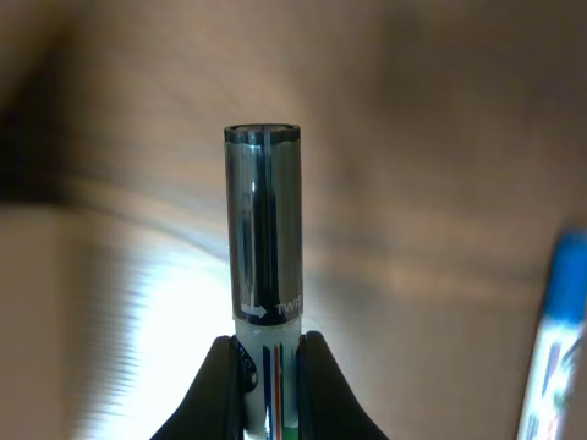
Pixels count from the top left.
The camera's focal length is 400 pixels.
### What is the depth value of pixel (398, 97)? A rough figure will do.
~7 inches

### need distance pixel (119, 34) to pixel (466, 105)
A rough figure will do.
~6 inches

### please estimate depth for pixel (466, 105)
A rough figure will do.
~7 inches

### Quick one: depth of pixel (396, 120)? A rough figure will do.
~7 inches

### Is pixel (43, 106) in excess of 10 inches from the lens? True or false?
false

